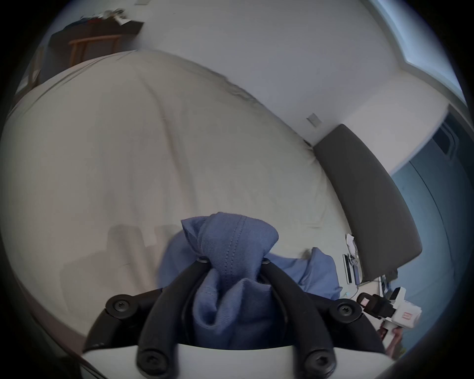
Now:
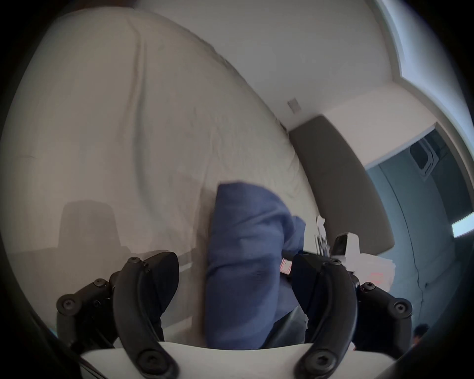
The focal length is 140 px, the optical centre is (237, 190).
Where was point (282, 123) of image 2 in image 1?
[305, 140]
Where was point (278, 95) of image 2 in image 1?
[297, 113]
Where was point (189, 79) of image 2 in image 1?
[218, 147]
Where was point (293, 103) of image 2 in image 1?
[312, 118]
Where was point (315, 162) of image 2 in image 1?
[342, 175]
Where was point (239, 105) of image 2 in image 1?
[263, 150]
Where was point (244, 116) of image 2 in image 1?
[269, 162]
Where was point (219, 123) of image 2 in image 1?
[249, 187]
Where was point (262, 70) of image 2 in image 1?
[277, 92]
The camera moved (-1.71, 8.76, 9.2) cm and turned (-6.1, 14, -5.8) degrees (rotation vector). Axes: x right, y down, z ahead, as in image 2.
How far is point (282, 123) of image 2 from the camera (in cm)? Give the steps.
In image 1: (305, 140)
Lens distortion: too large to triangulate
Estimated depth ≈ 145.1 cm
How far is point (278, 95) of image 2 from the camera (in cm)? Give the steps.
In image 1: (297, 113)
Lens distortion: too large to triangulate
Estimated depth ≈ 116.9 cm
